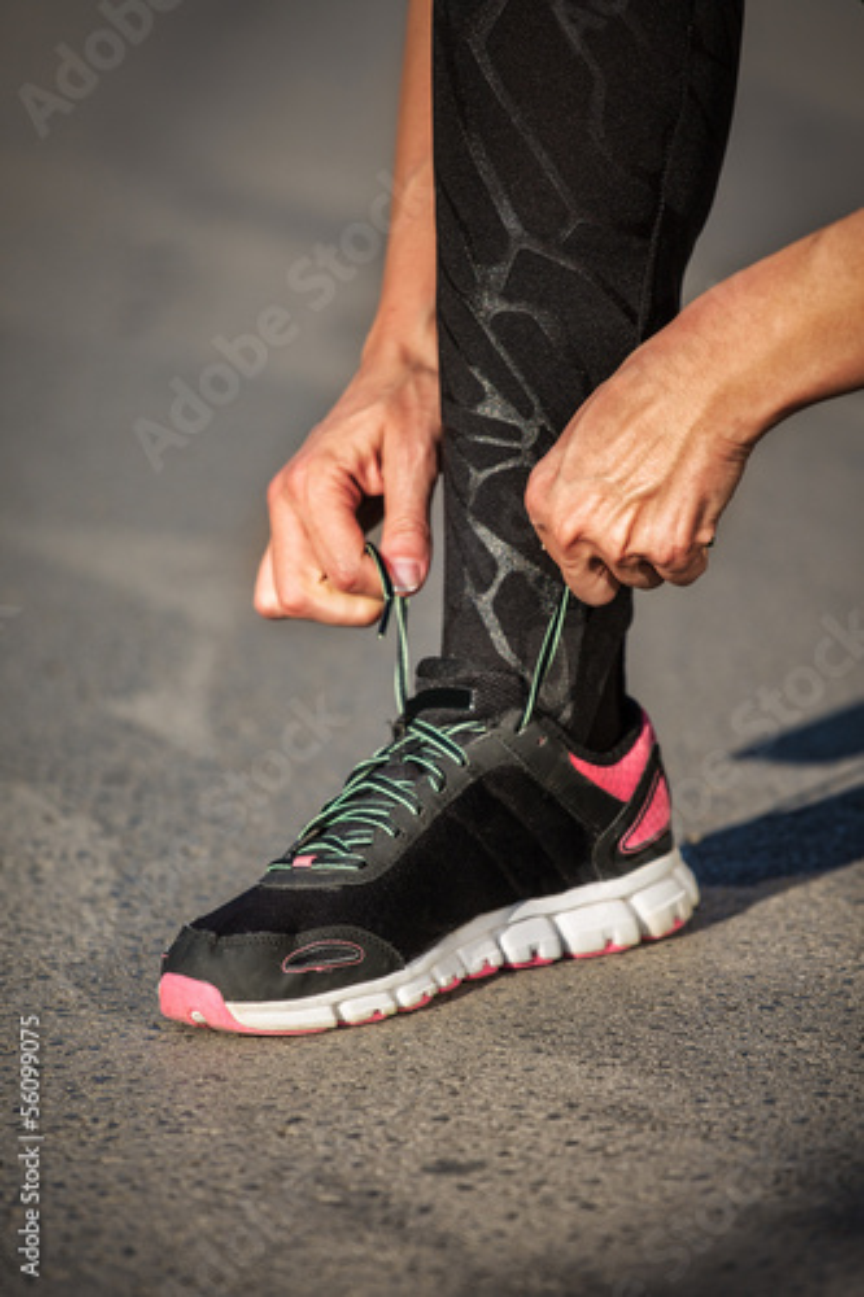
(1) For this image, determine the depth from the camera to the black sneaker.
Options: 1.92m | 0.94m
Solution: 0.94m
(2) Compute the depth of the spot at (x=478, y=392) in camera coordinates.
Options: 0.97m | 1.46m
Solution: 0.97m
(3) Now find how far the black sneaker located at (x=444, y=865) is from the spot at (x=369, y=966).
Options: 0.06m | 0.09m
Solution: 0.06m
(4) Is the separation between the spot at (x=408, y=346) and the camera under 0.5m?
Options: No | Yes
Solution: No
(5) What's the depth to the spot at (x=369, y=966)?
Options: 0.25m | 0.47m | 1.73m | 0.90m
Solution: 0.90m
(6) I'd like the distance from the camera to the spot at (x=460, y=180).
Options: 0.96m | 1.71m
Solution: 0.96m
